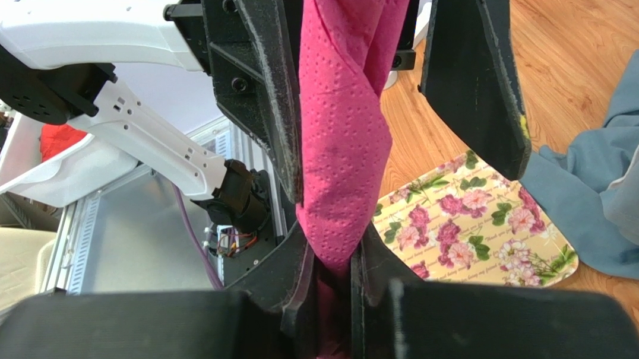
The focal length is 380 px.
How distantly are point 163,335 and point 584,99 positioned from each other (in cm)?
65.6

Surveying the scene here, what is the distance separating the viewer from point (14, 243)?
1281mm

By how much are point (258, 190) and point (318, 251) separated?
2.016 ft

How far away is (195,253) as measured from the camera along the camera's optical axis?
2.356ft

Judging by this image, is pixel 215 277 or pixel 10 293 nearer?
pixel 215 277

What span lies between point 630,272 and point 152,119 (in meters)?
0.577

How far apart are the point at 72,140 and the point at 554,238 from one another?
1.019 metres

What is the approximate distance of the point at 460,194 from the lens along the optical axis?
54.4cm

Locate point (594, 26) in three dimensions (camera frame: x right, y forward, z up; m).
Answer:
(0.442, 0.590, 0.245)

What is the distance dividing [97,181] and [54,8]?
2.360 feet

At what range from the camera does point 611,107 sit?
0.501 meters

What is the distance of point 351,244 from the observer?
102 mm

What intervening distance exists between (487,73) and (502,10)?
23 mm

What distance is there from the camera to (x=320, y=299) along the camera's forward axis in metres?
0.107

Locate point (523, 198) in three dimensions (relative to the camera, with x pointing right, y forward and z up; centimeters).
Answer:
(27.2, 49.8, -2.5)

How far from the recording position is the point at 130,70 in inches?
30.99

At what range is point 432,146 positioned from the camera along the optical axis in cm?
61.3

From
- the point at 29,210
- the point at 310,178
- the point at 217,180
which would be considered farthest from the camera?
the point at 29,210

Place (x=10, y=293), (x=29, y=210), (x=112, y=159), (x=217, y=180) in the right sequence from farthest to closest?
1. (x=29, y=210)
2. (x=10, y=293)
3. (x=112, y=159)
4. (x=217, y=180)

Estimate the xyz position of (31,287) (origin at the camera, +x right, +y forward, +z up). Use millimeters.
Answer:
(-945, 1285, -356)

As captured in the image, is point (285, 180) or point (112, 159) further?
point (112, 159)

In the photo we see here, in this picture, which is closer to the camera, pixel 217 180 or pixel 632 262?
pixel 632 262

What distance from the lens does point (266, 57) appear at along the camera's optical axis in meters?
0.111
